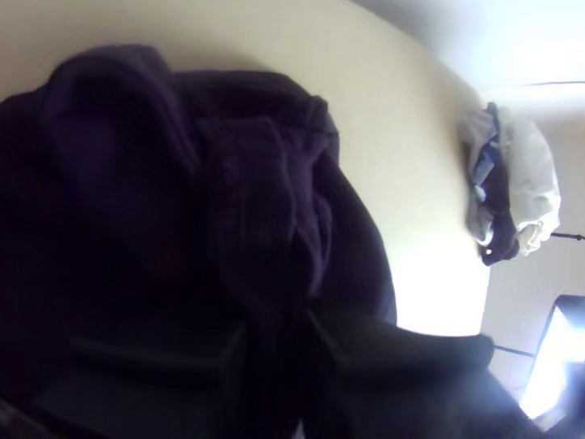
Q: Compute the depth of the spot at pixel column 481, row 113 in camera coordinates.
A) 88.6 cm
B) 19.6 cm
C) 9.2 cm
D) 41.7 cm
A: D
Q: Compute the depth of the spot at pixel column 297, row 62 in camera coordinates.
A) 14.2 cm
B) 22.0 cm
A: B
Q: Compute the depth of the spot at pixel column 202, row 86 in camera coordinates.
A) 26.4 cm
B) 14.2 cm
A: B
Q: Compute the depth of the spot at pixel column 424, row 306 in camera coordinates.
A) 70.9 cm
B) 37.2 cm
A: B
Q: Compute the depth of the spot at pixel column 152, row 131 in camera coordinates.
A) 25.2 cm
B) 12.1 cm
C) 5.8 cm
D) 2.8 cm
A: B
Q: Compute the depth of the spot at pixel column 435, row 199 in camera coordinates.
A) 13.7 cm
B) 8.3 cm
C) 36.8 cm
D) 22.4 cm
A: C
